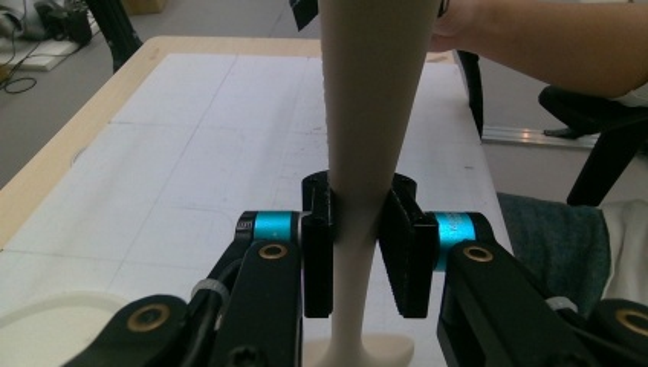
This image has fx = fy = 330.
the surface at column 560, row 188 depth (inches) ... 46.4
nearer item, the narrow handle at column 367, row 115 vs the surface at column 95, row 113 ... narrow handle at column 367, row 115
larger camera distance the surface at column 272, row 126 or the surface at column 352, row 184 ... surface at column 272, row 126
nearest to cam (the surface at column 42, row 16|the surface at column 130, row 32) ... surface at column 130, row 32
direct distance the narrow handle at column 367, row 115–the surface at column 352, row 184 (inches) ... 0.8
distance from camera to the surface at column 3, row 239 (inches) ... 13.5
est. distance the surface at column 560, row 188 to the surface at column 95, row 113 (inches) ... 54.2
